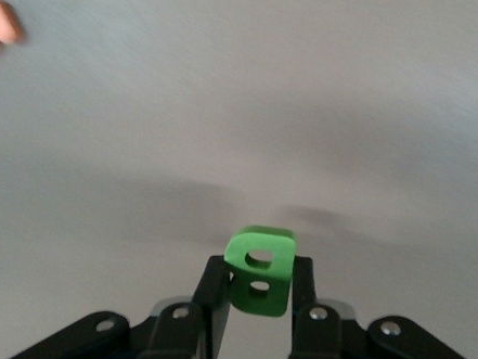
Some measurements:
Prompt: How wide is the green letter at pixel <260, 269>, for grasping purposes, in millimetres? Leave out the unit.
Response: 22

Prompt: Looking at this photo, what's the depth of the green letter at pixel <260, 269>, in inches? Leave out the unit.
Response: 6

